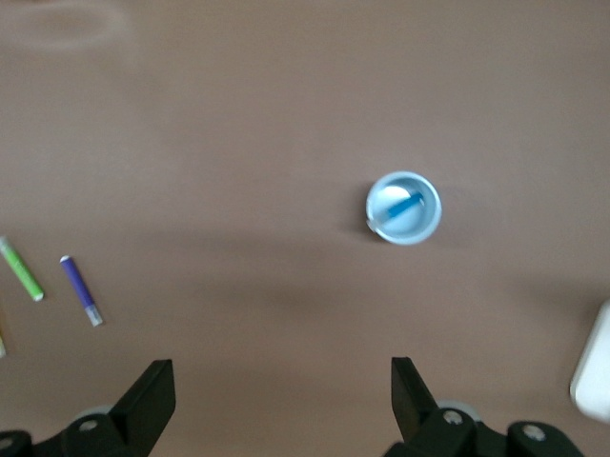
How far away from the viewer does the cup at 429,220 sit? Use a full sentence.
The cup at 429,220 has a depth from the camera of 483 mm.

How far away does pixel 220,204 sit from the point where this was shot? Use a full sentence.
Pixel 220,204 is at a depth of 599 mm.

Tell me the distance from the camera to pixel 208,69. Use a full sentence.
From where the picture was taken, pixel 208,69 is about 587 mm away.

closest to cam between pixel 377,37 and pixel 70,223? Use a full sentence.
Between pixel 377,37 and pixel 70,223, the one more in the foreground is pixel 377,37.

Quick one: depth of the marker at 404,204? Use a full sentence.
In this image, the depth of the marker at 404,204 is roughly 539 mm.

How far off is pixel 326,282 from whoever took this picture? Use a full sentence.
Looking through the camera, pixel 326,282 is about 581 mm away.

How far from pixel 377,37 is the cup at 429,220? Use a full sentence.
The vector from the cup at 429,220 to pixel 377,37 has a length of 287 mm.

If you measured straight from pixel 208,69 to the marker at 404,204 with a ruler, what would you get? Use a full sentence.
Pixel 208,69 and the marker at 404,204 sit about 375 mm from each other.

